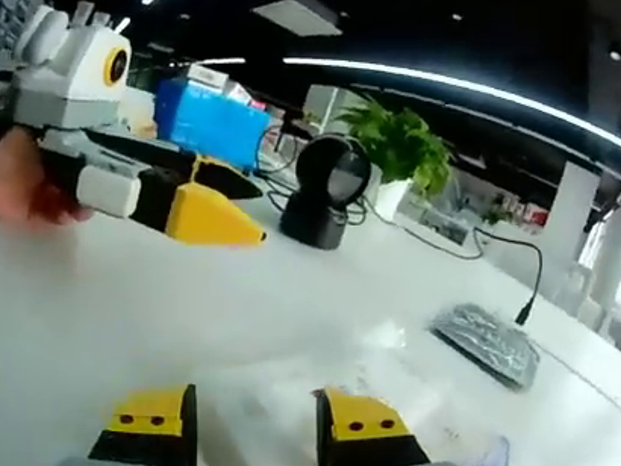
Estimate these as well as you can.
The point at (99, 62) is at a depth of 13.7 cm.
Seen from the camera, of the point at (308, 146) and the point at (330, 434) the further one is the point at (308, 146).
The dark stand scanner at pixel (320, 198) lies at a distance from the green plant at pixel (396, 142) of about 50.6 cm.
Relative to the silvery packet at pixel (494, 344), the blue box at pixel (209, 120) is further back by 29.5 cm.
